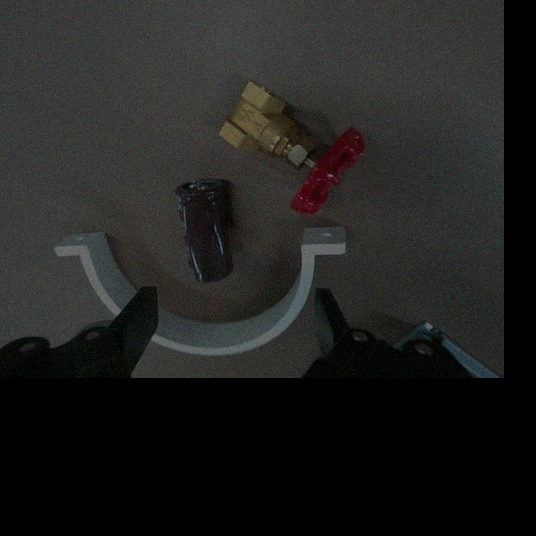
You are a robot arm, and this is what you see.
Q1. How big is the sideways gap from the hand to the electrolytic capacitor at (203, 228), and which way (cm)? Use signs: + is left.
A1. 2.1

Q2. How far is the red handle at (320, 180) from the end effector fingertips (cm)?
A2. 8.2

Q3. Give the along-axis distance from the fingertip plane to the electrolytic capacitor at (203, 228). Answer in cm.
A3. 2.4

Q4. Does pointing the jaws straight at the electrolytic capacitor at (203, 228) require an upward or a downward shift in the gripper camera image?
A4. up

